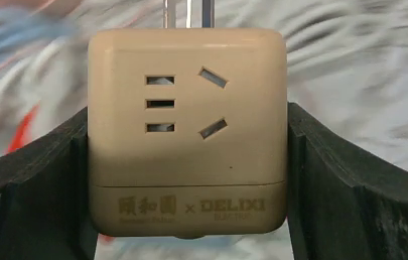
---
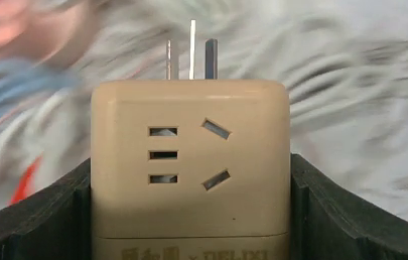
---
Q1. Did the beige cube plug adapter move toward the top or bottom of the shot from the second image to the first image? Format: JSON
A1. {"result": "top"}

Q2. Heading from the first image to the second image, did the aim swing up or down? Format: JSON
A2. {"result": "up"}

